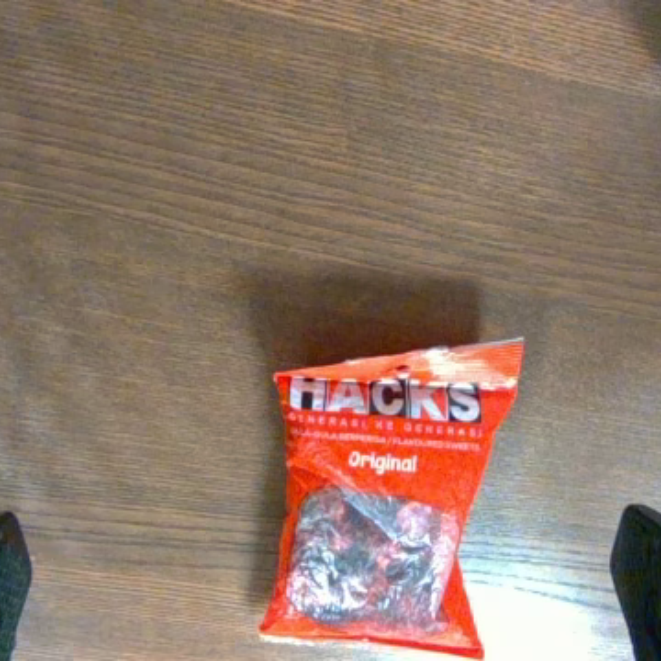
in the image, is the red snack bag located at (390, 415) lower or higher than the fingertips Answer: higher
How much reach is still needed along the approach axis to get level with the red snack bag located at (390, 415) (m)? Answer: 0.157 m
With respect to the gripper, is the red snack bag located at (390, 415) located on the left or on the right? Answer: right
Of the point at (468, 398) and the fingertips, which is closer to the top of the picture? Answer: the point at (468, 398)
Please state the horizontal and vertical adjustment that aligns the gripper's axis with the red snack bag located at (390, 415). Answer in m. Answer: right 0.030 m and down 0.082 m
